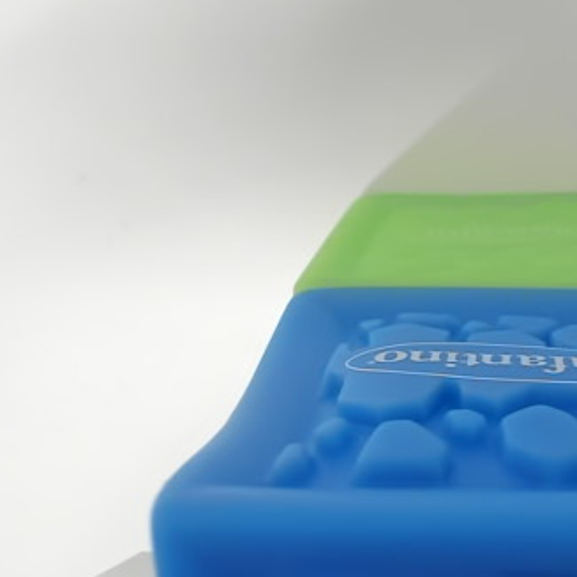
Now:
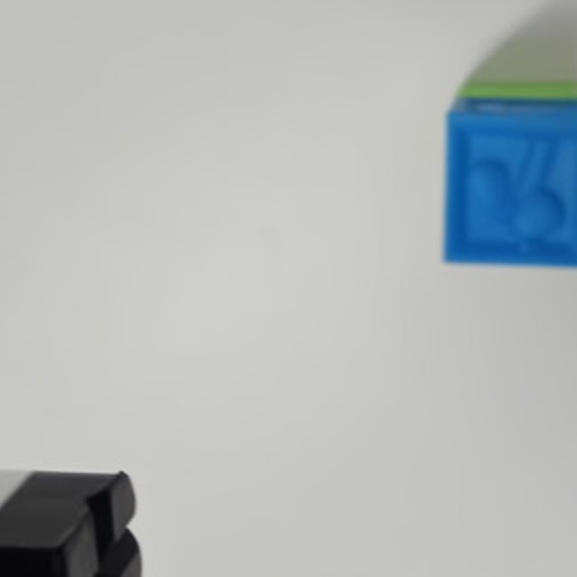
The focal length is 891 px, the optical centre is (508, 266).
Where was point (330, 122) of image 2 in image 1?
[52, 282]
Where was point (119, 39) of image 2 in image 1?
out of view
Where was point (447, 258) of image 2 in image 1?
out of view
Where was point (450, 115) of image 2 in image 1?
[171, 510]
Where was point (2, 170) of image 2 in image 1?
out of view
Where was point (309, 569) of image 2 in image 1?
out of view
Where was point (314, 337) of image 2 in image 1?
out of view
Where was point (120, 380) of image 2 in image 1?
out of view
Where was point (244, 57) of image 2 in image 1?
out of view
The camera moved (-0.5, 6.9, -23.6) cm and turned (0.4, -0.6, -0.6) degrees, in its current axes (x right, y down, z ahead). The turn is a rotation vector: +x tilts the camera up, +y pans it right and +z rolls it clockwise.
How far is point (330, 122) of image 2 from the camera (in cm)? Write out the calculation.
Match in image 1: (52, 282)
Lens distortion: small
Without the rotation = (52, 282) rotated by (-0.4, 0.6, 0.6) degrees = (63, 283)
Parallax in x = 63 - 330 = -267 px
Pixels from centre = 63 - 508 = -445 px
Depth = (focal length × move right - pixels from centre × move ahead) / parallax = (891 × (-0.5) - (-445) × (-23.6)) / (-267) = (-445.5 - 10502) / (-267) = -10947.5 / (-267) = 41.0 cm
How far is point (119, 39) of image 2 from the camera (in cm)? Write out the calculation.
Match in image 1: out of view, so can't triangulate
Depth by eye ≈ 40.3 cm
